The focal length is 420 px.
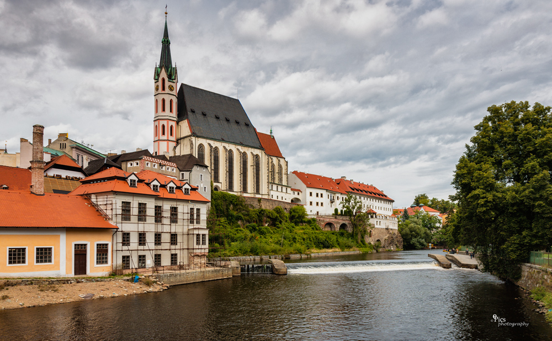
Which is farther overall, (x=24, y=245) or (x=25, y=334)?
(x=24, y=245)

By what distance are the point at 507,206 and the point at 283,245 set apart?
42560 millimetres

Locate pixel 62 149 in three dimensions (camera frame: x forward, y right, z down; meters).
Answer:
(74.00, -37.97, -3.78)

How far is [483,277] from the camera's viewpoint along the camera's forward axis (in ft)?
131

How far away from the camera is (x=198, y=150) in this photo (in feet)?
252

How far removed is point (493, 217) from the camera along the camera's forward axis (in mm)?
29828

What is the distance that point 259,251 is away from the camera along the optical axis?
193 feet

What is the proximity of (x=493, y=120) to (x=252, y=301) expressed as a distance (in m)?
23.2

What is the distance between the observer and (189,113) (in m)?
78.4

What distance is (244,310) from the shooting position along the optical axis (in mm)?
25688

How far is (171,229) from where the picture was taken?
128 feet

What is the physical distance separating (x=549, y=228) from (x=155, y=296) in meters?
26.7

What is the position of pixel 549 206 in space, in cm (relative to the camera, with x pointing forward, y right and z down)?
(2603, 1712, 223)

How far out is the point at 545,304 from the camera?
23.6 m

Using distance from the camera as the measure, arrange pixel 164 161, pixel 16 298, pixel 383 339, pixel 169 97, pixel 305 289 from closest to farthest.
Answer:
pixel 383 339
pixel 16 298
pixel 305 289
pixel 164 161
pixel 169 97

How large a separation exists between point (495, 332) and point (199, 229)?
91.4 feet

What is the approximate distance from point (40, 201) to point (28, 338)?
15.2 metres

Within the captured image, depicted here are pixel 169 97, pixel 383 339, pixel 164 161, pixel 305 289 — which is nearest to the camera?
pixel 383 339

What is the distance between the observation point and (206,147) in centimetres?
7794

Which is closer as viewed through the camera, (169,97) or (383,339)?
(383,339)

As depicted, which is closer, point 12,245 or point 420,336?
point 420,336

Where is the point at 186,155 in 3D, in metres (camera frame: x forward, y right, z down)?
(66.25, -14.20, -2.42)

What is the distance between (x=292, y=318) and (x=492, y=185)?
1696 cm
